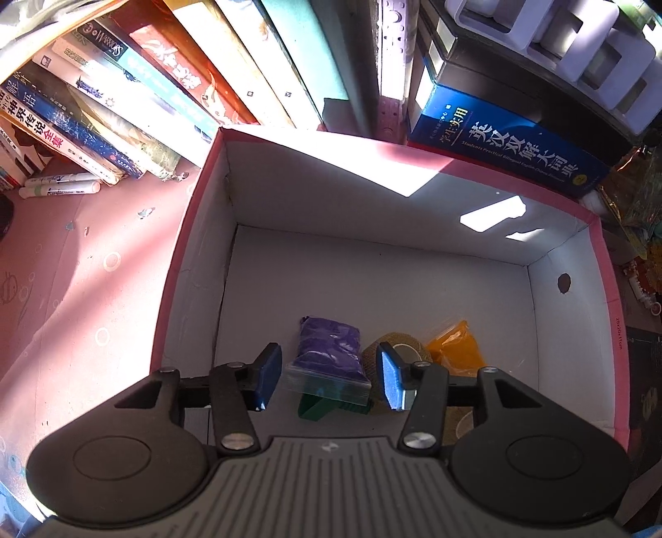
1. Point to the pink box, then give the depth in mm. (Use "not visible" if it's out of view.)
(188, 231), 126 millimeters
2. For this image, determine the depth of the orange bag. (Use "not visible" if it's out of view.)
212 millimeters.
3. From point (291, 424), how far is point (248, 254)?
129 millimeters.
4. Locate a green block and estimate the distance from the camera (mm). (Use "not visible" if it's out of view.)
(314, 407), 175 millimeters
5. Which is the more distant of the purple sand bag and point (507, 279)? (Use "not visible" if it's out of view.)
Point (507, 279).
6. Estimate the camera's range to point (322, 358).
175 millimeters.
